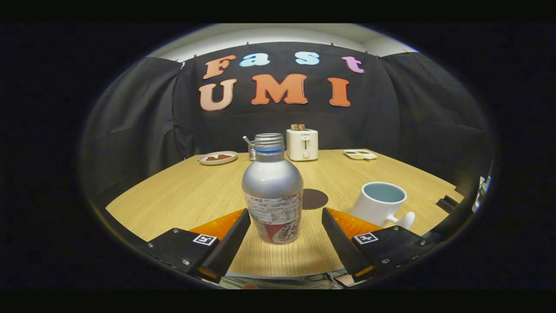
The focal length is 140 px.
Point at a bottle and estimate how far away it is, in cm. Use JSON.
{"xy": [273, 191], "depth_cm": 12.8}
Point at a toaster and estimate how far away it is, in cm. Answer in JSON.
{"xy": [302, 144], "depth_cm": 57.1}
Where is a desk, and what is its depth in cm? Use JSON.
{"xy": [182, 195], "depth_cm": 30.2}
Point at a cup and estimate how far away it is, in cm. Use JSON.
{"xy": [382, 204], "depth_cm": 12.7}
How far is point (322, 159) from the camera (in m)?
0.602
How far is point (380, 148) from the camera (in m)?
0.807
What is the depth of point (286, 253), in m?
0.151
